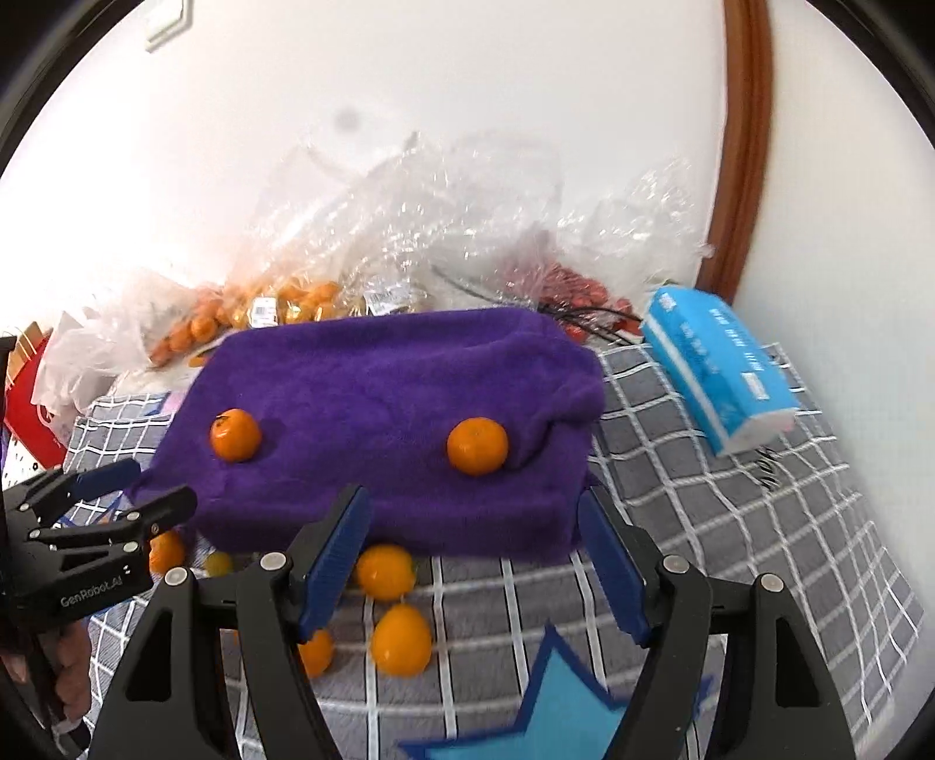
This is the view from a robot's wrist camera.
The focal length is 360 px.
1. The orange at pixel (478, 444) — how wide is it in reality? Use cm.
Approx. 4.1 cm
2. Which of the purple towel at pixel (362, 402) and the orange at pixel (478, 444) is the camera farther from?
The purple towel
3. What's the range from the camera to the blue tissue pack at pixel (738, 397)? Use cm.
Approx. 21.2 cm
